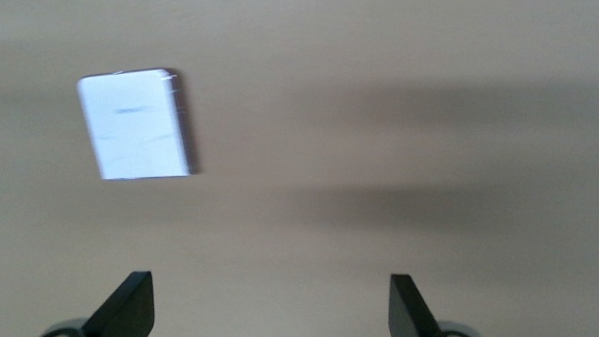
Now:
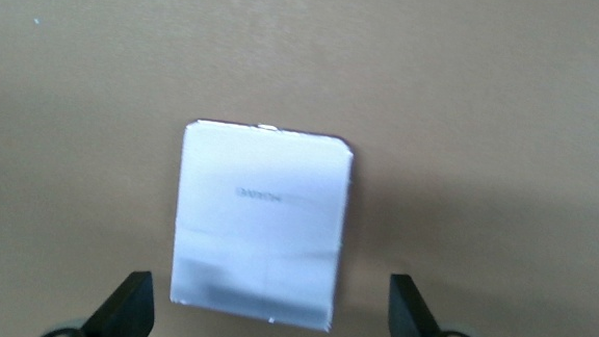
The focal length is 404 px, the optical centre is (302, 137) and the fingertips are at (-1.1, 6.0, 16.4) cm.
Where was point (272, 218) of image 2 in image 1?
[137, 122]
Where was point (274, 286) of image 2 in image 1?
[150, 158]
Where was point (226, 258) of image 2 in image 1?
[122, 149]
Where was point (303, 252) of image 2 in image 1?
[158, 136]
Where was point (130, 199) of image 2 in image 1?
[70, 131]
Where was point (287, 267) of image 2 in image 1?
[153, 146]
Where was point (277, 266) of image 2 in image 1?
[148, 147]
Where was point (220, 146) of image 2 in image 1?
[99, 88]
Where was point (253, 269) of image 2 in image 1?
[137, 152]
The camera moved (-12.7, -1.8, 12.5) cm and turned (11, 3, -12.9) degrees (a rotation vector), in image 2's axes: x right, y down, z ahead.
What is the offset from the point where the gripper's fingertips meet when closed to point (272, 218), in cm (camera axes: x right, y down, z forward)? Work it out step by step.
Same point in image 1: (137, 122)
Lens distortion: small
Without the rotation = (137, 122) rotated by (-11, -3, 12.9) degrees = (110, 160)
Disparity in x = 110 - 272 = -162 px
Pixels from centre = 110 - 302 = -192 px
Depth = (focal length × move right - pixels from centre × move ahead) / disparity = (404 × (-12.7) - (-192) × 12.5) / (-162) = (-5130.8 - (-2400)) / (-162) = -2730.8 / (-162) = 16.9 cm
Right of the camera = (x - centre x) × depth / focal length = (272 - 302) × 16.9 / 404 = -1.3 cm
Down from the camera = (y - centre y) × depth / focal length = (218 - 137) × 16.9 / 404 = 3.4 cm
From the fingertips = (right, down, depth) - fingertips = (-1.3, 3.4, 16.9) - (-1.1, 6.0, 16.4) = (-0.2, -2.6, 0.5) cm
Between the fingers? no
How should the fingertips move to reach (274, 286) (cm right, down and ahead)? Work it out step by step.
Same point in image 1: (150, 158)
Lens distortion: small
Without the rotation = (150, 158) rotated by (-11, -3, 12.9) degrees = (112, 199)
Disparity in x = 112 - 274 = -162 px
Pixels from centre = 112 - 302 = -190 px
Depth = (focal length × move right - pixels from centre × move ahead) / disparity = (404 × (-12.7) - (-190) × 12.5) / (-162) = (-5130.8 - (-2375)) / (-162) = -2755.8 / (-162) = 17.0 cm
Right of the camera = (x - centre x) × depth / focal length = (274 - 302) × 17.0 / 404 = -1.2 cm
Down from the camera = (y - centre y) × depth / focal length = (286 - 137) × 17.0 / 404 = 6.3 cm
From the fingertips = (right, down, depth) - fingertips = (-1.2, 6.3, 17.0) - (-1.1, 6.0, 16.4) = (-0.1, 0.3, 0.6) cm
Between the fingers? maybe
